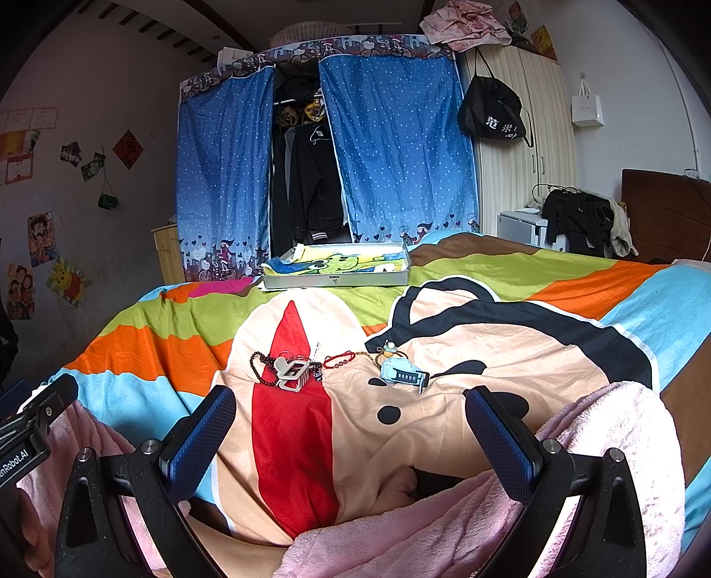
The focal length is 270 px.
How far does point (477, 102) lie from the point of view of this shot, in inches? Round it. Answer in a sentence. The estimated depth of point (477, 102) from the camera is 36in.
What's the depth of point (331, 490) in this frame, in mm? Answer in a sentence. The camera sees point (331, 490) at a depth of 244mm.
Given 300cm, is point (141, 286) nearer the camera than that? yes
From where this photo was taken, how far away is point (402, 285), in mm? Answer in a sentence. From the lens, point (402, 285) is about 607mm away.
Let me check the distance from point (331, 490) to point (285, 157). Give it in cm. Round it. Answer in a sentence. Point (331, 490) and point (285, 157) are 139cm apart.
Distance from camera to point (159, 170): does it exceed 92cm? yes
